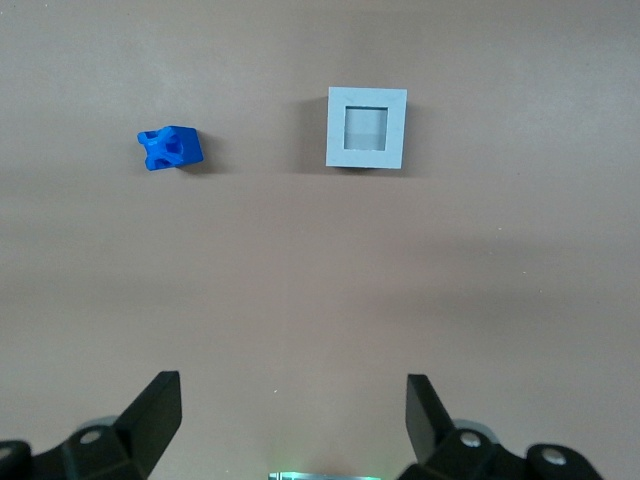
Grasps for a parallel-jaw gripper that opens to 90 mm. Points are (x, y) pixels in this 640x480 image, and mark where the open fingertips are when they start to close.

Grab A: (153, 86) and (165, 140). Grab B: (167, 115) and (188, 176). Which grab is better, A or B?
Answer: B

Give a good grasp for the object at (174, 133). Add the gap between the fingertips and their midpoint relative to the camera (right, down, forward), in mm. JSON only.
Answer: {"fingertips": [[158, 117], [176, 179]], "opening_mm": 78, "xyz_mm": [-198, -116, 483]}

